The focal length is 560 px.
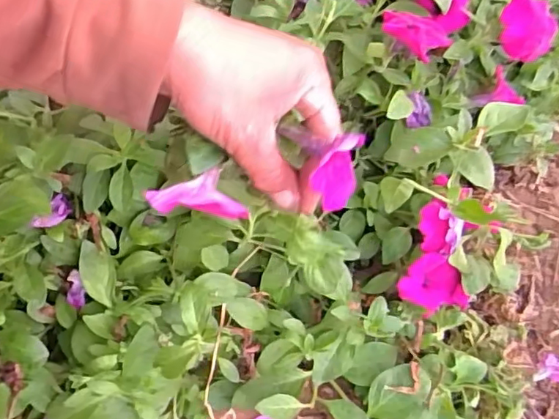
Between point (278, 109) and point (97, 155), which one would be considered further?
point (97, 155)

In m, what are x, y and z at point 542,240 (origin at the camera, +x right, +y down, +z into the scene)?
(0.217, 0.026, 0.463)

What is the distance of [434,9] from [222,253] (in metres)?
0.231

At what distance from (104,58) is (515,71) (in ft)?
1.158

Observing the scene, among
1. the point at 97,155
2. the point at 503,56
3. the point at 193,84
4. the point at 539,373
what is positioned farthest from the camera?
the point at 503,56

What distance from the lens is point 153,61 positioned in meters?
0.262

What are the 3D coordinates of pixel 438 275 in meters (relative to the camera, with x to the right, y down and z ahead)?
(0.118, 0.049, 0.415)

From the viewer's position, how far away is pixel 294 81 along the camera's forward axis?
0.277m

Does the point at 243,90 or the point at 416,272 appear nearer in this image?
the point at 243,90

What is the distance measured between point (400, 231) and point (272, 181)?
17.2 centimetres

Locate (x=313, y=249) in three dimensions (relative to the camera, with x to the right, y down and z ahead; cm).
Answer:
(2.0, 2.3, 32.4)

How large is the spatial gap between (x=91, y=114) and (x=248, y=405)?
24.8 centimetres

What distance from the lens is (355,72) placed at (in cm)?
40.1

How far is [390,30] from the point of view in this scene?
1.156 ft

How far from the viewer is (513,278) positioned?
0.462 meters

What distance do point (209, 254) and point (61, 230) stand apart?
0.374 ft

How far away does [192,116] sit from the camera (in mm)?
279

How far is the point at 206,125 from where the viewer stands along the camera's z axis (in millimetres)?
280

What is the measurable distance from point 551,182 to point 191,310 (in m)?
0.361

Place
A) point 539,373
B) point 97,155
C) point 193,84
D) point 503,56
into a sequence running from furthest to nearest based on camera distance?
point 503,56 → point 539,373 → point 97,155 → point 193,84

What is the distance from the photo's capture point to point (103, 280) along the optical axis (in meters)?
0.404

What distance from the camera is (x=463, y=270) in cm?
39.8

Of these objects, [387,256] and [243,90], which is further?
[387,256]
